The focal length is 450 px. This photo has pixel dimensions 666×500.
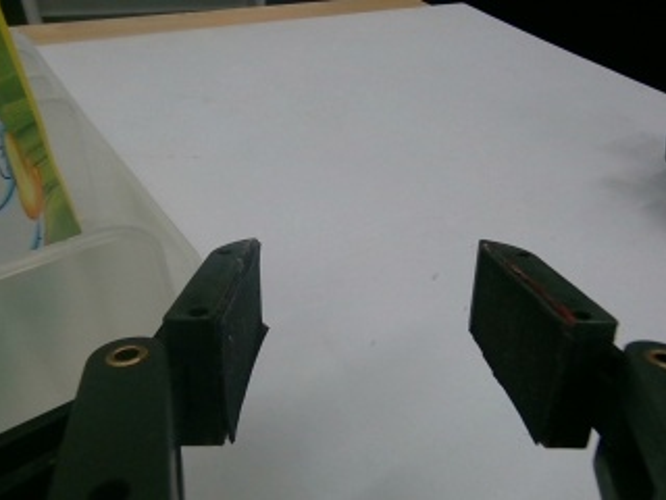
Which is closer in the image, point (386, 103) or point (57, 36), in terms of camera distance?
point (386, 103)

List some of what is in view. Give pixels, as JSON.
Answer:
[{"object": "clear shallow plastic tub", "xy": [17, 334]}]

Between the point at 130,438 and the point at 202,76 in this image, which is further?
the point at 202,76

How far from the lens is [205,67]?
0.348 m

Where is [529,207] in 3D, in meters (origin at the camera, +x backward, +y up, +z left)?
(-0.280, 0.026, -0.121)

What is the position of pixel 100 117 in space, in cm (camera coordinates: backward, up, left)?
(-27.9, 8.3, 14.6)

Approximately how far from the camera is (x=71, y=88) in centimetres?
29.8

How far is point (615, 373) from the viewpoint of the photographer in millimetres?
70

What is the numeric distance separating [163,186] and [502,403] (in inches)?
7.70

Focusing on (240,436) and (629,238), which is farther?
(629,238)

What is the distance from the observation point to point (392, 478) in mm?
154

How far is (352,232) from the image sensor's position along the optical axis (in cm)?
23.9

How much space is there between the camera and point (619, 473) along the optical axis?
0.213 feet

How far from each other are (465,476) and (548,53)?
483mm

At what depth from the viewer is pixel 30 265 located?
0.085m

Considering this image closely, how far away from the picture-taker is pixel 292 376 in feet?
0.576

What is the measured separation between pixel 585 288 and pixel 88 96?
32.2 cm
